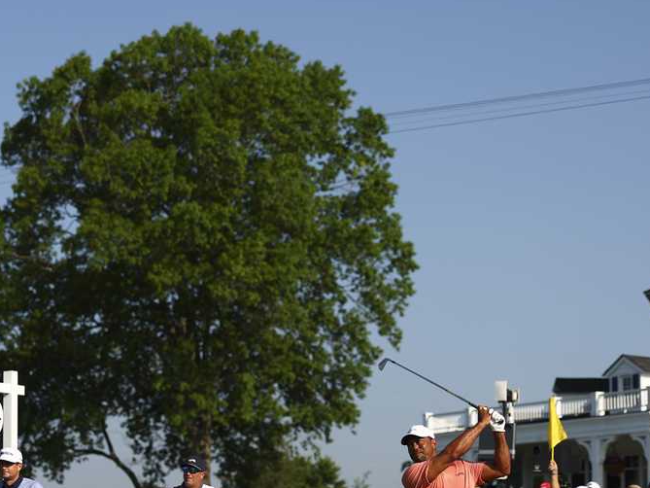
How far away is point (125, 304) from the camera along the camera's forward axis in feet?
154

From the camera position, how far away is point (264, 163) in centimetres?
4694

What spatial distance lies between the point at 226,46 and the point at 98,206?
724cm

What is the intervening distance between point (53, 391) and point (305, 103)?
11715 mm

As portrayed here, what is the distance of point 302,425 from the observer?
4665 cm

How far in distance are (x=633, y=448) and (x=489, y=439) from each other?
23930 mm

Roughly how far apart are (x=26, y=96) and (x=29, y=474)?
11.8 meters

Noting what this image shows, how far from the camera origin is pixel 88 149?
47086 millimetres

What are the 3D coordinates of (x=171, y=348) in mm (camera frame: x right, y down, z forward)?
(-4457, 3031, 46036)

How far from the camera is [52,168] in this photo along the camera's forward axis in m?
47.9

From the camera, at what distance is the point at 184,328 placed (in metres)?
46.8

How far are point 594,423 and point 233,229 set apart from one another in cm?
1659

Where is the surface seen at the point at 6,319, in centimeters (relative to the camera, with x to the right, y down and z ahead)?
(-931, 220, 4628)

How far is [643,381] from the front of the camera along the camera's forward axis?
57.1 metres

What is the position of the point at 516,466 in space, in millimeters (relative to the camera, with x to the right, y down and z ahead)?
(7285, 8451, 60512)

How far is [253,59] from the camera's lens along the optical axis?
49.6 metres

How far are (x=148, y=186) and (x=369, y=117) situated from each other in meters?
8.50

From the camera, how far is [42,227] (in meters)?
48.1
